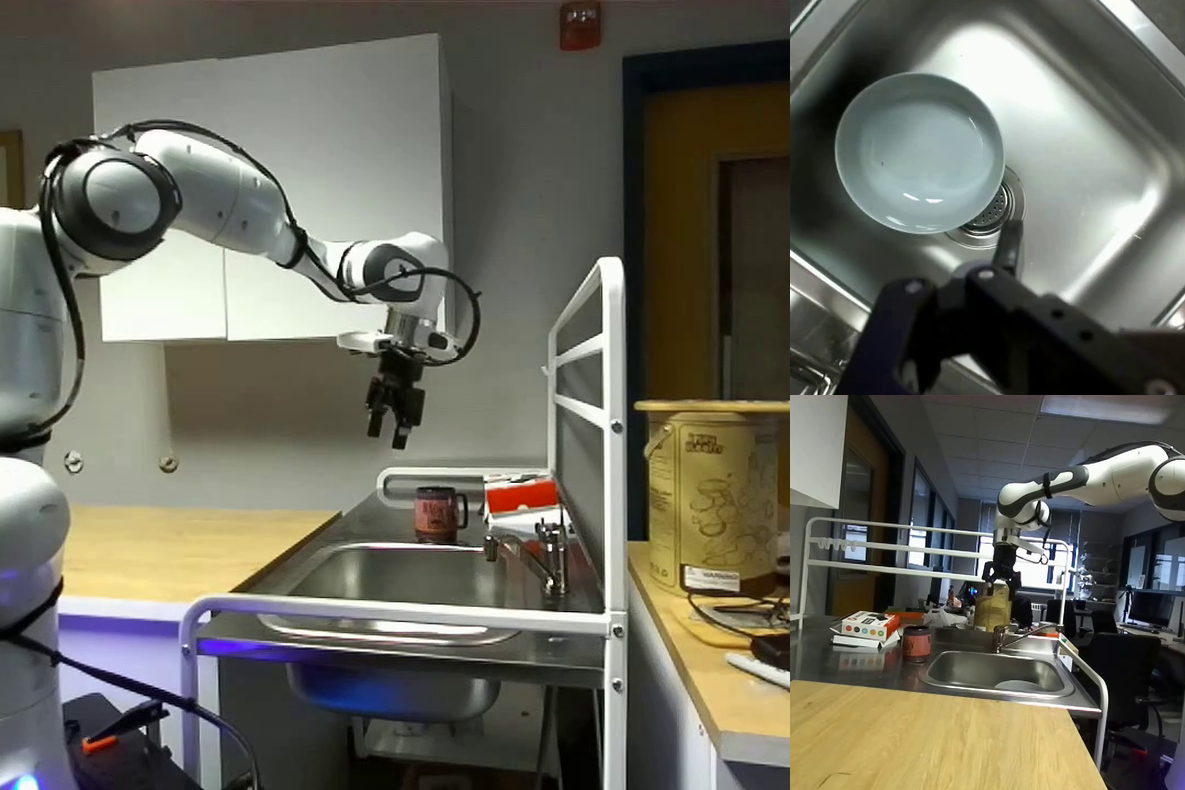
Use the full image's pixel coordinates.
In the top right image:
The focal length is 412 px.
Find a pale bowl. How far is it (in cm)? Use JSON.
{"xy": [921, 153], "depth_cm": 51.7}
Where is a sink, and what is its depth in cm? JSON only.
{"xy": [1089, 153], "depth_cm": 55.1}
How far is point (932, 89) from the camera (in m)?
0.486
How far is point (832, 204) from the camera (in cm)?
47.9
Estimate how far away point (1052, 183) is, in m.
0.552
